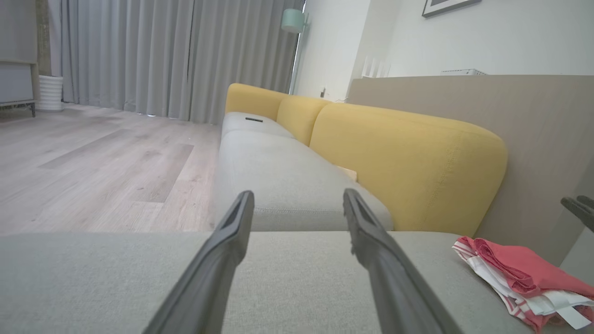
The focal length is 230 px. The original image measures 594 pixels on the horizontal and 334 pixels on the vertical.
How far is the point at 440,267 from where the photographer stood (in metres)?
0.426

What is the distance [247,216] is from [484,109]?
3.673 ft

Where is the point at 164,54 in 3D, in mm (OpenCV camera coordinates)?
(-1808, -1686, 3032)

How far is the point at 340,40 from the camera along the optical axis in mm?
2122

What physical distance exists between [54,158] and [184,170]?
2.478 ft

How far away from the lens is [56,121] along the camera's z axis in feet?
6.594

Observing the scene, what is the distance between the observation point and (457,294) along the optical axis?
0.360 meters

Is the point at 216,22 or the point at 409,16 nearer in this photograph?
the point at 409,16

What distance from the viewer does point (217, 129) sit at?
320.4 centimetres

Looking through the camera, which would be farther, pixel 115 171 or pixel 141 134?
pixel 141 134

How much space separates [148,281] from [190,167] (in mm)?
1537

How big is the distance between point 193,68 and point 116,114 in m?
1.180

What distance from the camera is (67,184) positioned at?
1093mm

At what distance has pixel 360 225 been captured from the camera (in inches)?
3.20

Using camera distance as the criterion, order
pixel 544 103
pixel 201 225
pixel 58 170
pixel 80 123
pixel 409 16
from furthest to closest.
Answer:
pixel 80 123 > pixel 409 16 > pixel 58 170 > pixel 201 225 > pixel 544 103

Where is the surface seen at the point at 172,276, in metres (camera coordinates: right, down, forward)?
(-0.161, 0.129, 0.291)

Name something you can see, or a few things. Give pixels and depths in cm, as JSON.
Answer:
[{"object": "garment", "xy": [524, 273], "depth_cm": 34.4}, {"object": "yellow backrest", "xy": [409, 162], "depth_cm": 80.9}]

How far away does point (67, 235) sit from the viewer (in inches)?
13.43
